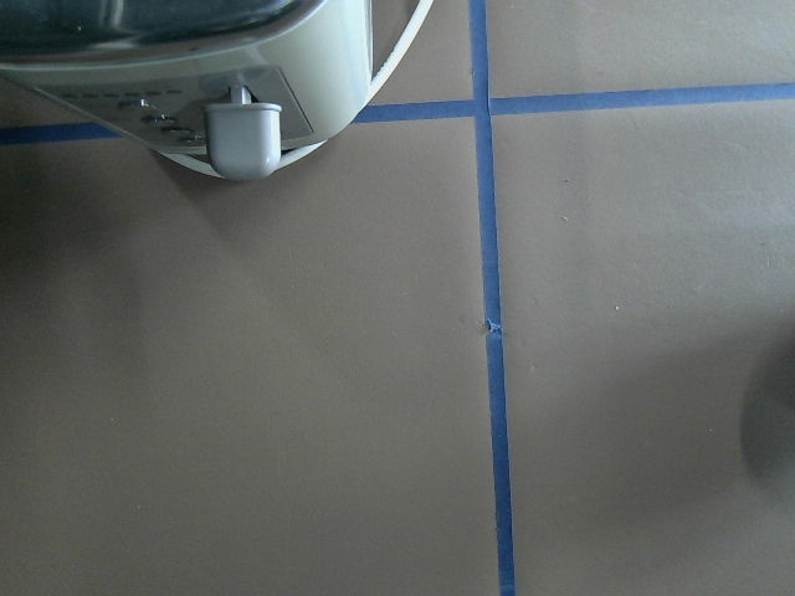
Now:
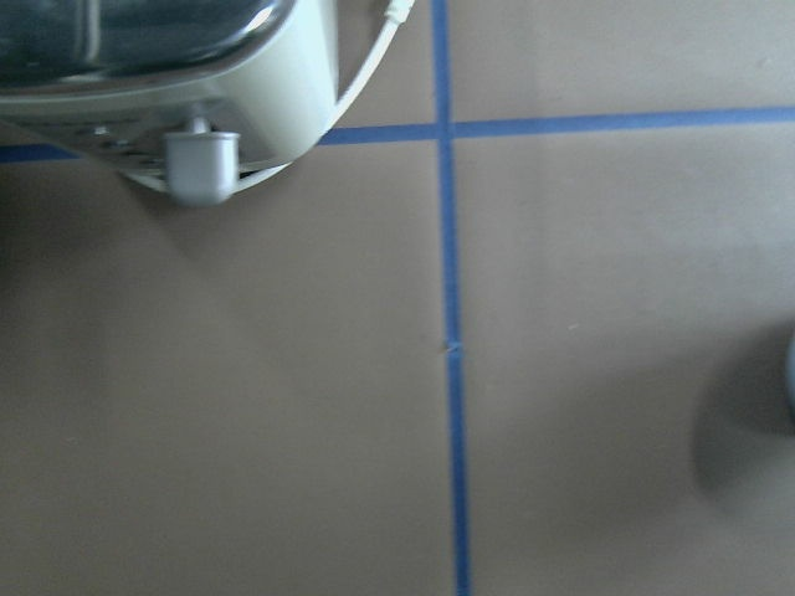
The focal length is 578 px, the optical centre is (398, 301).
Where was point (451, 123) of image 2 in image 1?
[490, 100]
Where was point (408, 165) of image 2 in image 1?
[445, 143]
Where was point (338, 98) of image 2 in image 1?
[374, 74]
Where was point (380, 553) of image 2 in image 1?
[417, 537]
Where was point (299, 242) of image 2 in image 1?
[335, 223]
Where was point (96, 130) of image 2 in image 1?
[138, 102]
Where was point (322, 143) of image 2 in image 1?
[358, 121]
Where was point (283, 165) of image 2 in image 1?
[321, 142]
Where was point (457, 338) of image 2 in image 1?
[498, 319]
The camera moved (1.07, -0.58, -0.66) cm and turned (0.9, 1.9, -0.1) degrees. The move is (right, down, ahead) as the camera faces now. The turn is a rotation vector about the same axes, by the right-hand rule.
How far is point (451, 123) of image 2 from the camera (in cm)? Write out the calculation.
Same point in image 1: (490, 100)
Lens distortion: small
With the camera's turn undone = (490, 100) rotated by (-0.9, -1.9, 0.1) degrees = (470, 111)
Disparity in x = 470 - 451 = 19 px
Pixels from centre = 470 - 398 = 72 px
Depth = (focal length · move right - pixels from centre · move ahead) / disparity = (578 · 1.07 - 72 · (-0.66)) / 19 = (618.46 - (-47.52)) / 19 = 665.98 / 19 = 35.1 cm
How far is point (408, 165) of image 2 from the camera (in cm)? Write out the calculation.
Same point in image 1: (445, 143)
Lens distortion: small
With the camera's turn undone = (445, 143) rotated by (-0.9, -1.9, 0.1) degrees = (426, 153)
Disparity in x = 426 - 408 = 18 px
Pixels from centre = 426 - 398 = 28 px
Depth = (focal length · move right - pixels from centre · move ahead) / disparity = (578 · 1.07 - 28 · (-0.66)) / 18 = (618.46 - (-18.48)) / 18 = 636.94 / 18 = 35.4 cm
